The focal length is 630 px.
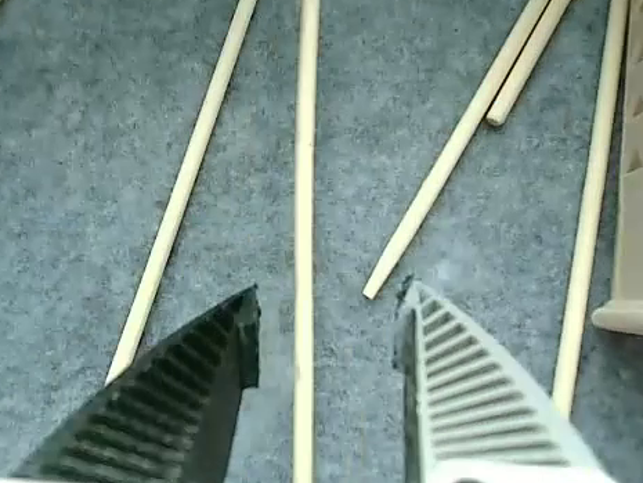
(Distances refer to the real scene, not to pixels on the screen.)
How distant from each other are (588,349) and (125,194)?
0.179 meters

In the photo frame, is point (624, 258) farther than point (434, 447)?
Yes

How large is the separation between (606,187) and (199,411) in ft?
0.641

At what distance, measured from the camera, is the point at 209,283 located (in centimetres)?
22.8

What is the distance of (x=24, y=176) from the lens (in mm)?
230

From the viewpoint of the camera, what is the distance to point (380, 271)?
23.0cm

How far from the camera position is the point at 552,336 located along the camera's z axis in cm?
23.6

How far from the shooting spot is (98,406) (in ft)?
0.316

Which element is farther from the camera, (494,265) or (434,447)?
(494,265)

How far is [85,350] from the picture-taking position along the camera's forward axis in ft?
0.734

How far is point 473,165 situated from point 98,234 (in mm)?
142

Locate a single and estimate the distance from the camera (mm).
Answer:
[592,157], 242 mm

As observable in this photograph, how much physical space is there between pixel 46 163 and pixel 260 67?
0.089 metres

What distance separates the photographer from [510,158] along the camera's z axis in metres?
0.241

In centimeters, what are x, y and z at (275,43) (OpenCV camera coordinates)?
(-1.8, -7.7, 23.9)

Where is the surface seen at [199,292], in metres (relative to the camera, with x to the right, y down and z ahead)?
(-0.044, 0.019, 0.227)

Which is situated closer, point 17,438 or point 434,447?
point 434,447

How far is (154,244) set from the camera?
22.8 cm
